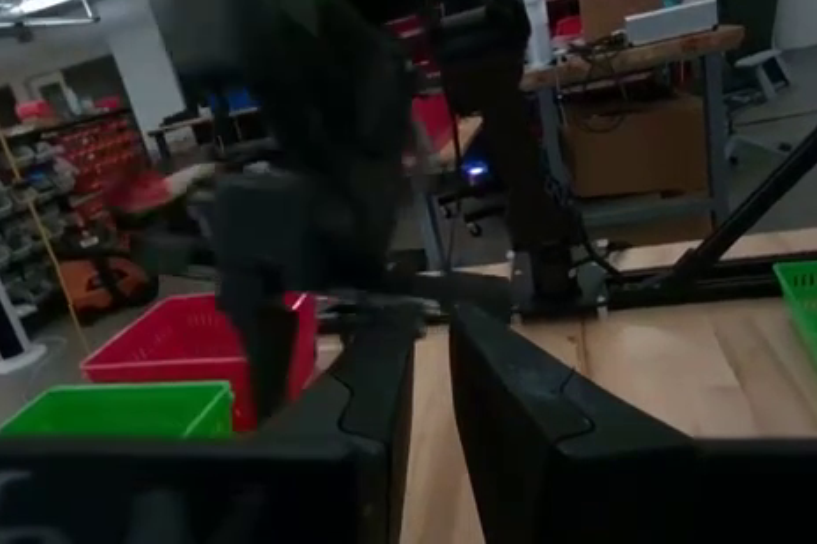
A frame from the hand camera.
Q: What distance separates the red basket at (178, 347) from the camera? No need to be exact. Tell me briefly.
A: 497mm or so.
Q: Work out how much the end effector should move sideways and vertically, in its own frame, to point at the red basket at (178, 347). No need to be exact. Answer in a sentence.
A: It's 194mm to the left and 208mm down in the gripper's frame.
